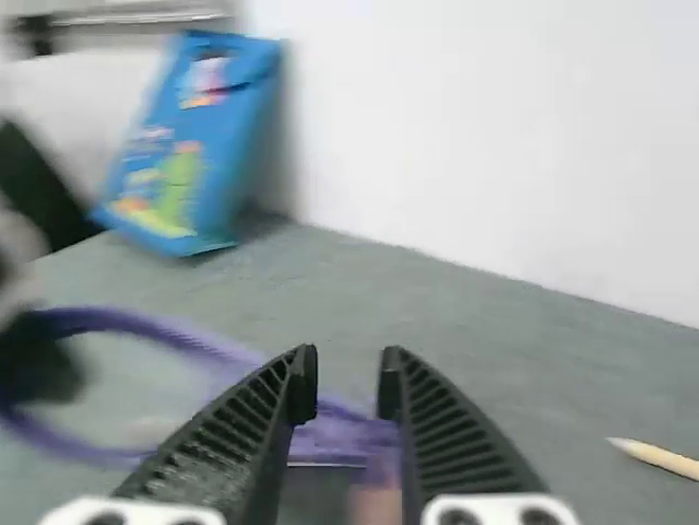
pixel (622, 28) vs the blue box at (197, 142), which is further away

the blue box at (197, 142)

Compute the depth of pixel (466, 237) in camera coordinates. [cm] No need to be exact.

52 cm from the camera.

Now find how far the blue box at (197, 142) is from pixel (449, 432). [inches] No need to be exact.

I get 21 in.

